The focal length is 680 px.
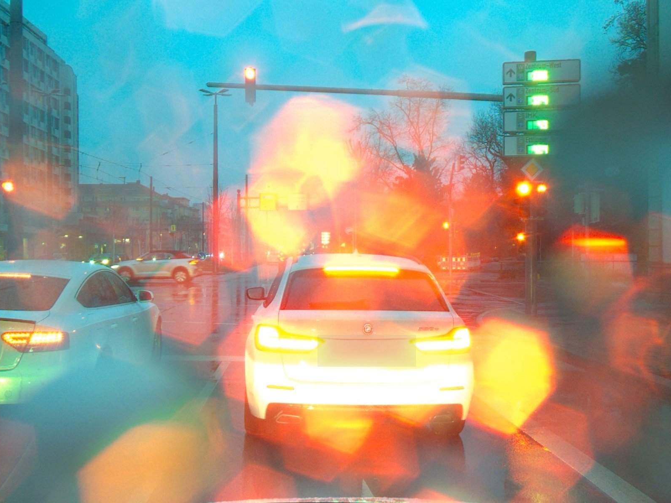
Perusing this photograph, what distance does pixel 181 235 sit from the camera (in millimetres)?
48377

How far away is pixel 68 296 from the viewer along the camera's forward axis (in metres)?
5.63

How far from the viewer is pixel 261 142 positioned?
68.4 metres

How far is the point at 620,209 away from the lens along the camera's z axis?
52.8 ft

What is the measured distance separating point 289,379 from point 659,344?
307 inches

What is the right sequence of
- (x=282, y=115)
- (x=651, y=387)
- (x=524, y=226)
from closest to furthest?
(x=651, y=387), (x=282, y=115), (x=524, y=226)

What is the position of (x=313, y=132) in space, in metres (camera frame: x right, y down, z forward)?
(-2.29, -11.53, 68.49)

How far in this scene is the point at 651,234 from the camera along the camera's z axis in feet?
52.3

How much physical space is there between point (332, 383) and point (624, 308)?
13420 mm

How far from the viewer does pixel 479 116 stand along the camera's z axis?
1662 centimetres

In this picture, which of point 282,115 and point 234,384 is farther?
point 282,115

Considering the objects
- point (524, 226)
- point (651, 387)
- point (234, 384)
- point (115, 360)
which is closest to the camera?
point (234, 384)

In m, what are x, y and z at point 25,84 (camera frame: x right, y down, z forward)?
(-8.35, -4.30, 17.99)

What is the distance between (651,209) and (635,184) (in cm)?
65

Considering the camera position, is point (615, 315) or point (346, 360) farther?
point (615, 315)

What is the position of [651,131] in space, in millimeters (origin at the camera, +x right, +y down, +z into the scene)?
(7265, -2638, 15785)

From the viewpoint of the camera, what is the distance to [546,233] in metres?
77.5

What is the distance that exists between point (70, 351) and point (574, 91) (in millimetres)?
14233

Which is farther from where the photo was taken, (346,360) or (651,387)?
(651,387)

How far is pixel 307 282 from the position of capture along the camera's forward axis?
16.2ft

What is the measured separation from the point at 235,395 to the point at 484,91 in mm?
13260

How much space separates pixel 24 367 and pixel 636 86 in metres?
14.9

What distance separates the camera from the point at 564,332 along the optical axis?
1311cm
